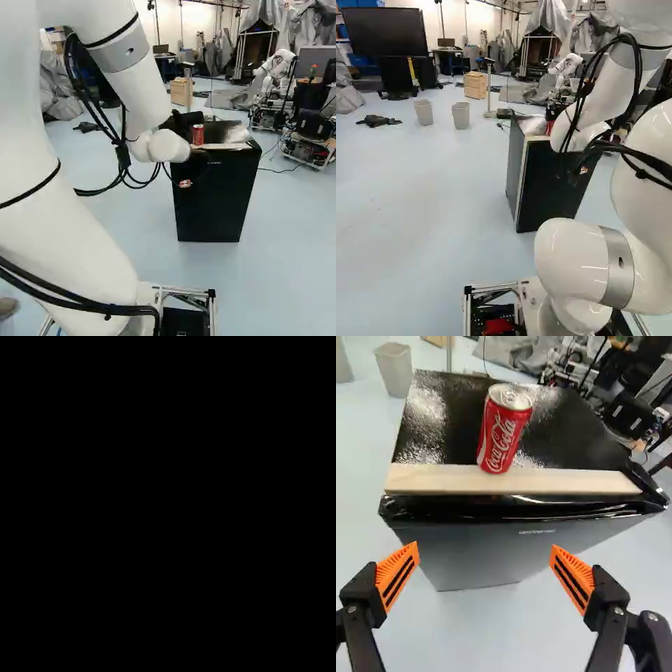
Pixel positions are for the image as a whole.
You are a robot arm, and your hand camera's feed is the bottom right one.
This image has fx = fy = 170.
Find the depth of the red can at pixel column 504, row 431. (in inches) 8.1 inches
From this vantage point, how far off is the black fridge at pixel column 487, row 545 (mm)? 340 millimetres
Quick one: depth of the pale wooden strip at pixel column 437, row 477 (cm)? 25.2 centimetres
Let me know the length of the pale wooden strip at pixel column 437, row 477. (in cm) 42.5 centimetres
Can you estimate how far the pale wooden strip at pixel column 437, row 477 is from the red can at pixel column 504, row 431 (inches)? 4.6 inches
